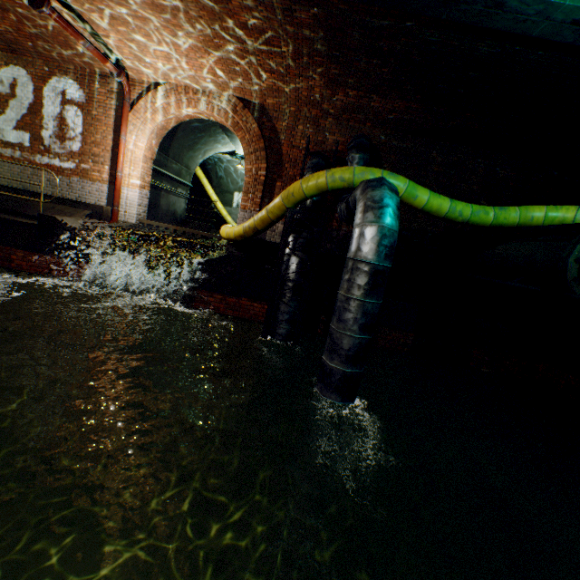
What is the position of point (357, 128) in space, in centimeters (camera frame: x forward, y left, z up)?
(834, -194, 465)

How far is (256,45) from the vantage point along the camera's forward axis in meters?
6.27

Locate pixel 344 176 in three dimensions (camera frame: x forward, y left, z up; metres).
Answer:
(5.35, -1.01, 2.10)

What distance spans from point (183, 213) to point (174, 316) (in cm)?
854

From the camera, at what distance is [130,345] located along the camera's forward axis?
298 inches

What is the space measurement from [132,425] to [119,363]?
5.27 feet

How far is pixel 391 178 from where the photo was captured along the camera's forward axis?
17.4 feet

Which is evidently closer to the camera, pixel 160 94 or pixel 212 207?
pixel 160 94

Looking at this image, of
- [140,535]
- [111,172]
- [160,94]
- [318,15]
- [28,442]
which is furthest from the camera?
[111,172]

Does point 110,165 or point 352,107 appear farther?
point 110,165

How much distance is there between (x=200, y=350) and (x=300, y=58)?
7118mm

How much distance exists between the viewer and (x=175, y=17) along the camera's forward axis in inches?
233

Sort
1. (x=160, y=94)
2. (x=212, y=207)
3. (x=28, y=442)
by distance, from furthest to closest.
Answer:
(x=212, y=207)
(x=160, y=94)
(x=28, y=442)

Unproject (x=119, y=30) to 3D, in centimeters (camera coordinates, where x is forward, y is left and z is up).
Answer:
(674, 397, 603)

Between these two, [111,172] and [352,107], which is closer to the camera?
[352,107]

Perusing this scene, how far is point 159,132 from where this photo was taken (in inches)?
355

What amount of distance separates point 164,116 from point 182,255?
4.15 meters

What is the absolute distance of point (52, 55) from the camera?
819 cm

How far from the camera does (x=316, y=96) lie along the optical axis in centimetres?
759

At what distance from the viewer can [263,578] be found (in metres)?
5.29

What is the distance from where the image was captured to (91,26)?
682 cm

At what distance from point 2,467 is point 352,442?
782 cm

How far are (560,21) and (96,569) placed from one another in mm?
10529
